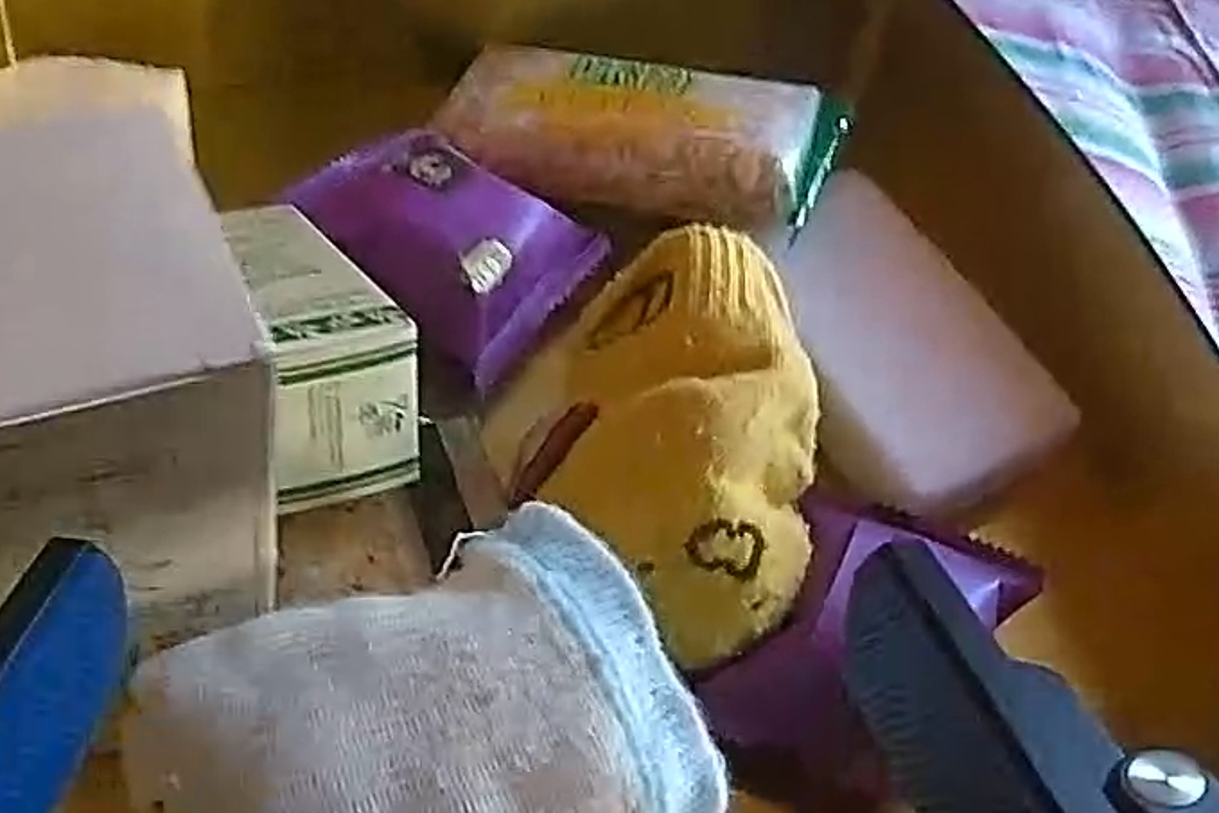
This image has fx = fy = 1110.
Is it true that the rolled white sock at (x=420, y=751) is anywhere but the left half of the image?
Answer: no
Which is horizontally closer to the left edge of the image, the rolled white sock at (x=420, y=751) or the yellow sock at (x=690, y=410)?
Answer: the rolled white sock
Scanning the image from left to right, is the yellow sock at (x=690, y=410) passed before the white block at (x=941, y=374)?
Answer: yes
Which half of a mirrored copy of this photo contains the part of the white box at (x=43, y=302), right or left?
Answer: right
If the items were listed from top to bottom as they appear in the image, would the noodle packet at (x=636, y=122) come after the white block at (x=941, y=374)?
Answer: no
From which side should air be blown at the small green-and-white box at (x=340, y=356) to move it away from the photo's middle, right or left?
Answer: right
